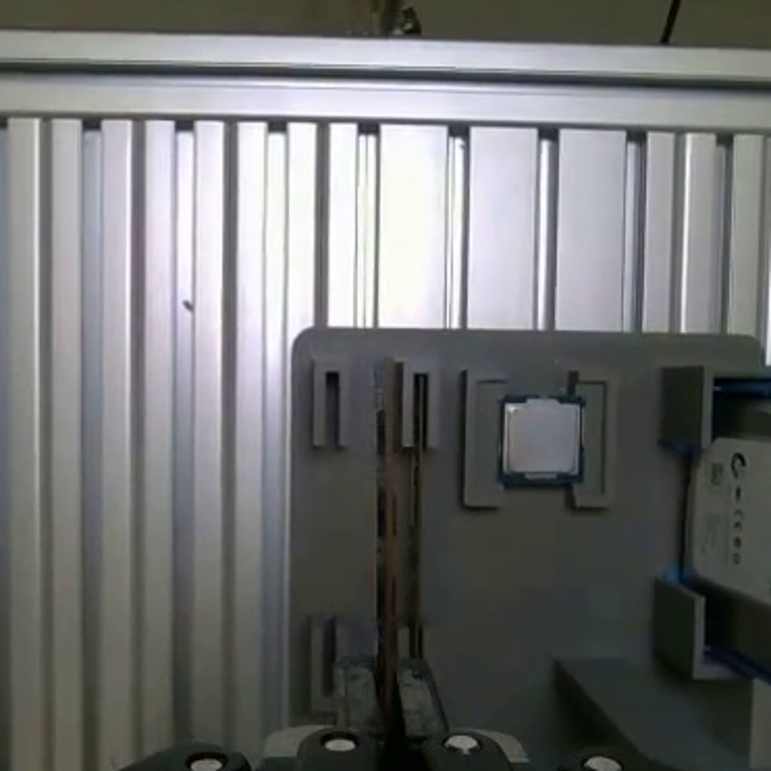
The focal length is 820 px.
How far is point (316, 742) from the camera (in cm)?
11.3
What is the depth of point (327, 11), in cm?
95.4
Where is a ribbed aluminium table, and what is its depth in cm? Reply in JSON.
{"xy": [73, 441], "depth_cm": 35.6}
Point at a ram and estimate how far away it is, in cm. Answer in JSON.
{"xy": [389, 524], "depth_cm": 35.2}
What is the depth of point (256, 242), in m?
0.355
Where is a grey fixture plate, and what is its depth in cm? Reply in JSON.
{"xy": [489, 607], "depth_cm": 35.7}
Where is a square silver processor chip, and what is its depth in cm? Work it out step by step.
Position in the image: (541, 437)
Opposite edges: (542, 397), (542, 481)
Apparent span = 481 − 397 = 84 px
Physical span ≈ 3.5 cm
Distance = focal length × physical span ÷ apparent span = 820 × 3.5 ÷ 84 = 34.2 cm
